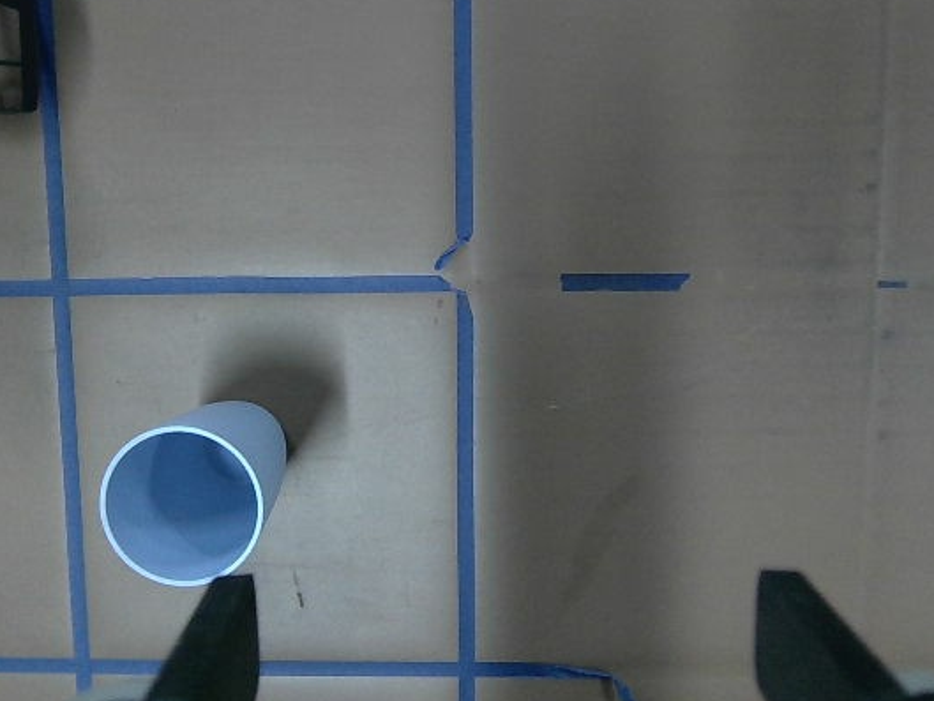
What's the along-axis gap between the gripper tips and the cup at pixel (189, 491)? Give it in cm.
29.7 centimeters
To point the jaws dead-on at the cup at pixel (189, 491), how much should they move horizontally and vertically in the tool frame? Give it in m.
0.159 meters left, 0.090 meters down
